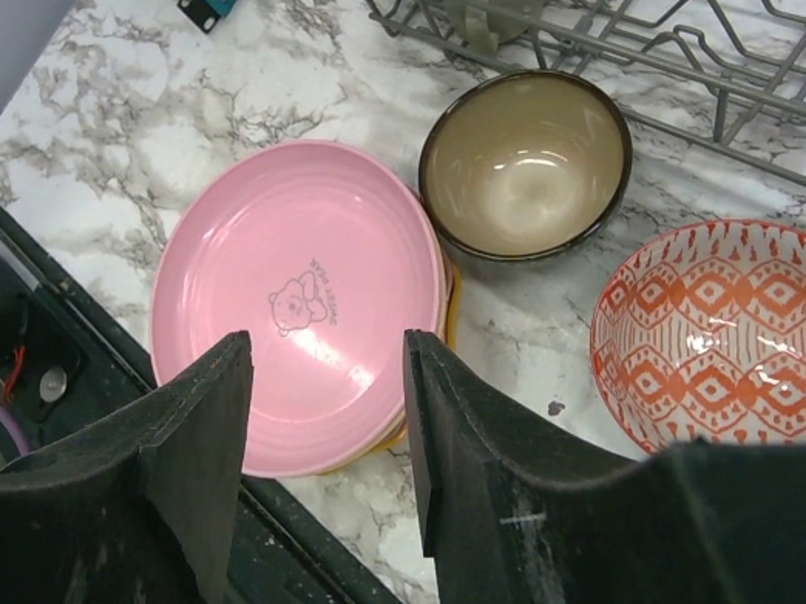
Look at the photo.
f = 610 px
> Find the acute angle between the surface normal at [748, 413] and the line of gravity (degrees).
19°
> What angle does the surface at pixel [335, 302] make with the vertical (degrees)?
85°
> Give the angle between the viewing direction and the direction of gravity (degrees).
25°
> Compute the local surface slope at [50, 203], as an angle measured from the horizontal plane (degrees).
0°
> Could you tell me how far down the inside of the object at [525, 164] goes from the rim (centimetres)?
4.9 cm
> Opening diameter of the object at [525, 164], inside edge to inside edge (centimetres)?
10.3 cm
